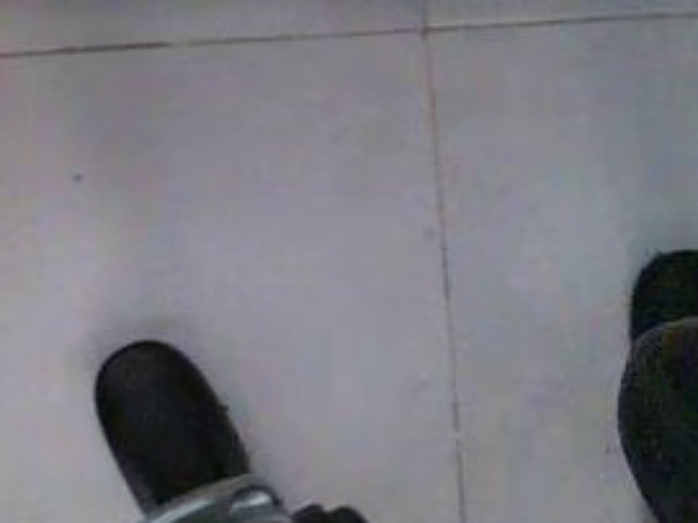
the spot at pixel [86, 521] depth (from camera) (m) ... 0.626
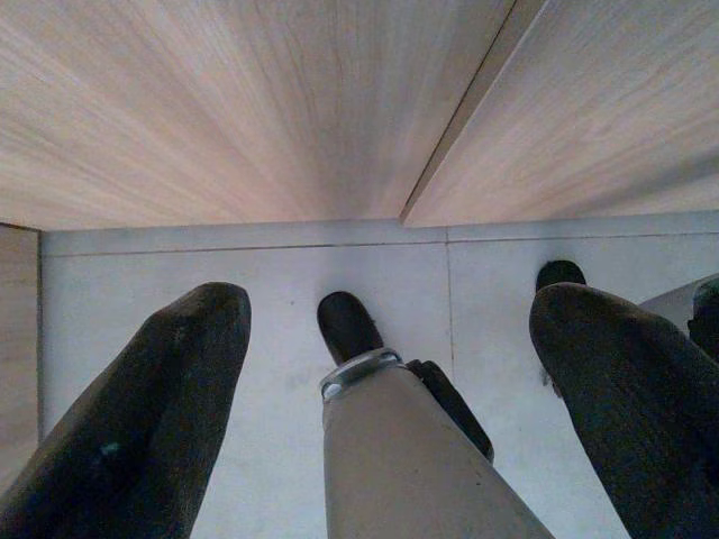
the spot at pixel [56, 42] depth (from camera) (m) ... 0.172
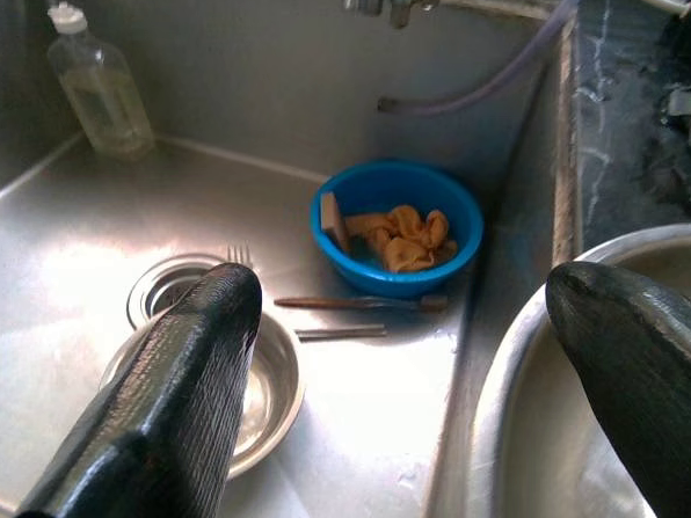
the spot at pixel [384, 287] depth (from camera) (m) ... 0.426
